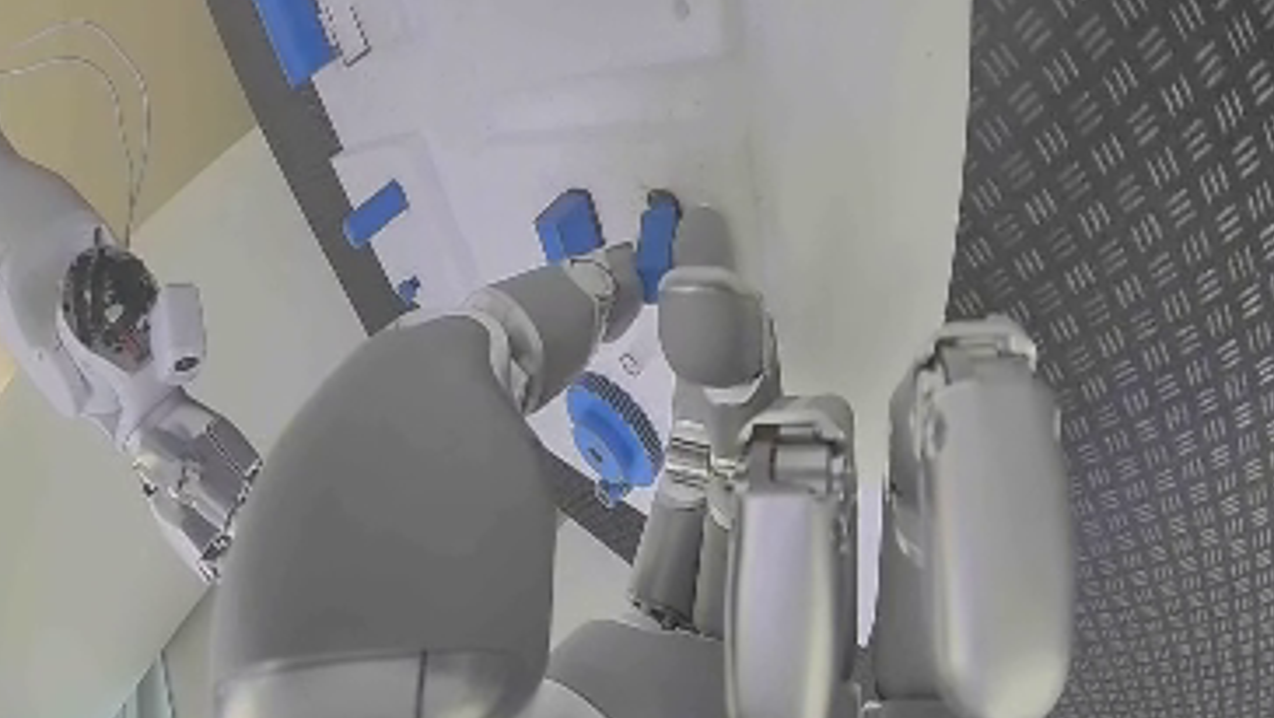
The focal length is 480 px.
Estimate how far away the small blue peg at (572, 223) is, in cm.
15.2
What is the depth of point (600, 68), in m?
0.116
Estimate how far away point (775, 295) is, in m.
0.128
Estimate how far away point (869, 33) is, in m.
0.076
